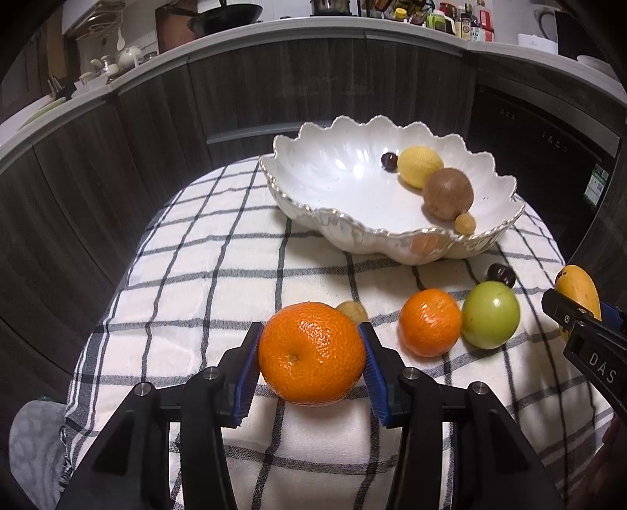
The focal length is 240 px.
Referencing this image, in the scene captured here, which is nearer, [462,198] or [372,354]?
[372,354]

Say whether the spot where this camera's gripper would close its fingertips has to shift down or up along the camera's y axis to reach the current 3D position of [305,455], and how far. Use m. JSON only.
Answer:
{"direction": "down", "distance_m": 0.075}

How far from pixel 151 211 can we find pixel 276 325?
118.0 centimetres

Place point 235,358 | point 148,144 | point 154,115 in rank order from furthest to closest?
point 148,144 → point 154,115 → point 235,358

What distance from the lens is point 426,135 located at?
0.296 m

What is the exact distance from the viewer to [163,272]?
0.219 metres

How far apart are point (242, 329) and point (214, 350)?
0.089ft

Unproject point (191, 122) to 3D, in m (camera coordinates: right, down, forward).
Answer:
(-0.443, -0.534, 0.694)

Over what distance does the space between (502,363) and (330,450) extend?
0.143 meters

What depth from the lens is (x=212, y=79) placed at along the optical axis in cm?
58.3

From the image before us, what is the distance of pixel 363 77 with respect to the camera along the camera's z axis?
0.595 metres

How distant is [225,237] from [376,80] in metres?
0.746

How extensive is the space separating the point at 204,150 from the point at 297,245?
0.806 metres

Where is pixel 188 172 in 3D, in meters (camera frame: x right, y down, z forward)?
(-0.509, -0.393, 0.853)

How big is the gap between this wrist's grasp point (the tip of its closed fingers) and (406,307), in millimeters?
66

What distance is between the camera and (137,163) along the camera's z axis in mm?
783

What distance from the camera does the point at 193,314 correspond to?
0.184 metres

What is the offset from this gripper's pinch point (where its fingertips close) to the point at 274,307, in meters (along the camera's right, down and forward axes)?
(-0.028, -0.003, 0.056)

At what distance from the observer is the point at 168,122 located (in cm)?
67.8

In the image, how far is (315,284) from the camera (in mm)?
200

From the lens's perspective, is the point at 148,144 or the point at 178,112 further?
the point at 148,144

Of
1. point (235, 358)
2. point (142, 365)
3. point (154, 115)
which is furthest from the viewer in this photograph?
point (154, 115)

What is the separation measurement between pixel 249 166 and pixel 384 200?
23.7 centimetres

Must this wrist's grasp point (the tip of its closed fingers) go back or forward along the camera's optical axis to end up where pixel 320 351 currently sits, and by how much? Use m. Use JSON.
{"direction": "back", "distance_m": 0.043}

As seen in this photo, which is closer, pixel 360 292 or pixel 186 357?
pixel 186 357

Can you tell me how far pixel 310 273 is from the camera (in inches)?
8.21

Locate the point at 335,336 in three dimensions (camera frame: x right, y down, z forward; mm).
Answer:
(10, 27, 92)
